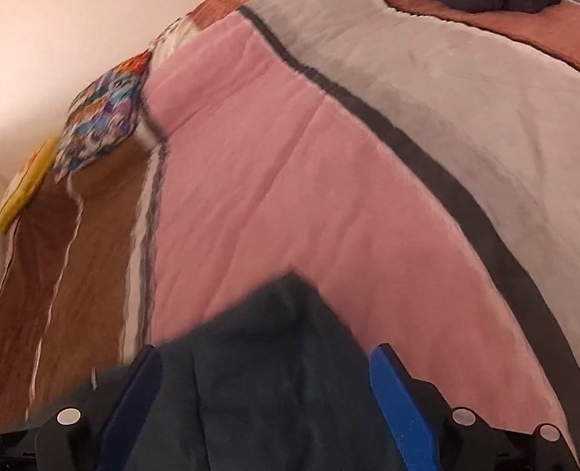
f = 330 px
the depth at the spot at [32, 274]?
Maybe 0.704 m.
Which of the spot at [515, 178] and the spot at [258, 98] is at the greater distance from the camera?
The spot at [258, 98] sits farther back.
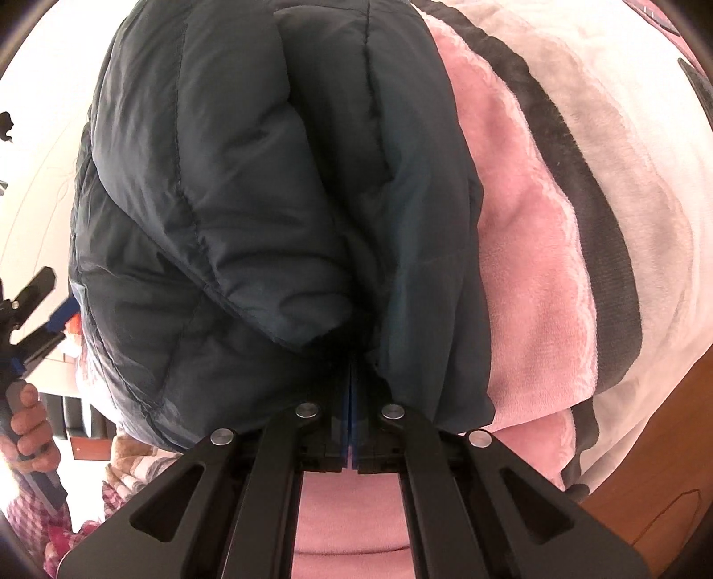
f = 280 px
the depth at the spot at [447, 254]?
Maybe 0.081 m.
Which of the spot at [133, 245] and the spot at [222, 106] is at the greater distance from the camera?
The spot at [133, 245] sits farther back.
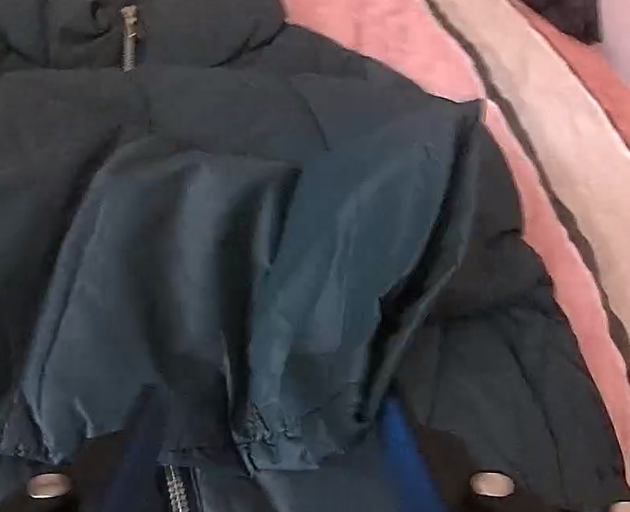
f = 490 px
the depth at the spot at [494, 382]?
Maybe 0.238 m.
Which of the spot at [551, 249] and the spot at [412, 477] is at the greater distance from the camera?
The spot at [551, 249] sits farther back.
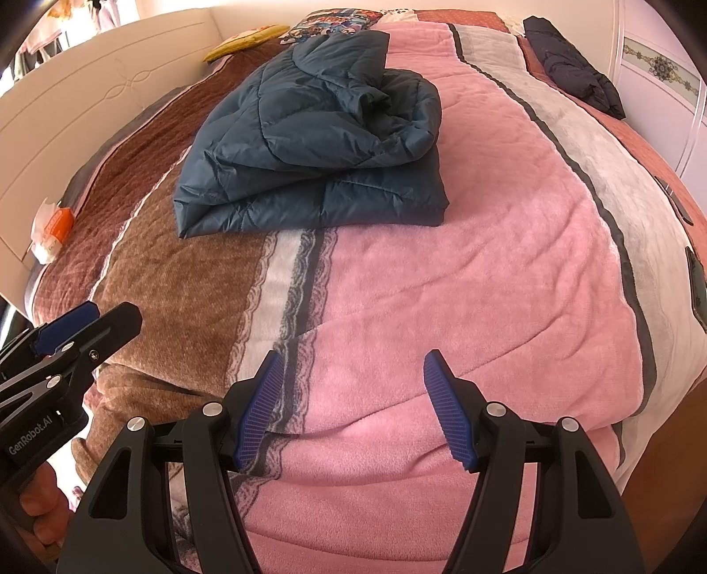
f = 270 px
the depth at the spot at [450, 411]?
Maybe 0.084 m.
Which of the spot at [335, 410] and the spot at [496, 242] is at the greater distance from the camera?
The spot at [496, 242] sits farther back.
